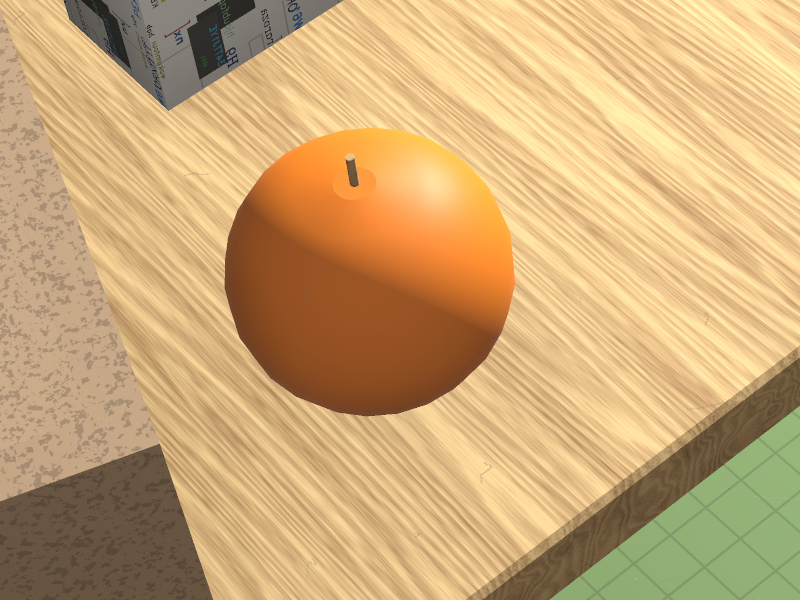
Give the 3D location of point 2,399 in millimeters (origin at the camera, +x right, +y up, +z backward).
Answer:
(-114, -29, -568)

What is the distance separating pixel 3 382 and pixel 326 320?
4.64 inches

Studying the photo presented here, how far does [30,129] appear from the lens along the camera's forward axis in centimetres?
46.9

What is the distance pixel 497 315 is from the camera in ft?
1.723

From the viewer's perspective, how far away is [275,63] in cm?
64.5

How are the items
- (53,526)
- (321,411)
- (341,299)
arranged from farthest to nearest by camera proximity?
(321,411)
(341,299)
(53,526)

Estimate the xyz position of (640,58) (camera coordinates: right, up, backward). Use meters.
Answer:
(0.077, 0.077, -0.631)

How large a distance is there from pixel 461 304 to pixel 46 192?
4.51 inches

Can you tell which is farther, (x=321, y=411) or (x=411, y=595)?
(x=321, y=411)

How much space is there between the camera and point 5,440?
21.99 inches

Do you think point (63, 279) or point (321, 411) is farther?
point (321, 411)

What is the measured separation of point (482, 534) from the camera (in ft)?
1.732

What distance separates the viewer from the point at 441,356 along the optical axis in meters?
0.514

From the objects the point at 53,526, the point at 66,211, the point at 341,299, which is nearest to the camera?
the point at 53,526

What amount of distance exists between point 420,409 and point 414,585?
2.22 inches

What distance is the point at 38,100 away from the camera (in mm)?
645

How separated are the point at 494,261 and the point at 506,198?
0.276ft

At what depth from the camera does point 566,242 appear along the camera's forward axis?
0.587m

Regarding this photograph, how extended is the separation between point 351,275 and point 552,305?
0.091 m

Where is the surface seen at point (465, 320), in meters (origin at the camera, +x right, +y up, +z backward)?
(0.017, -0.005, -0.513)

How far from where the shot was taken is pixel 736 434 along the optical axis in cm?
56.0

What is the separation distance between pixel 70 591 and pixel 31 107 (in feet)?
0.385
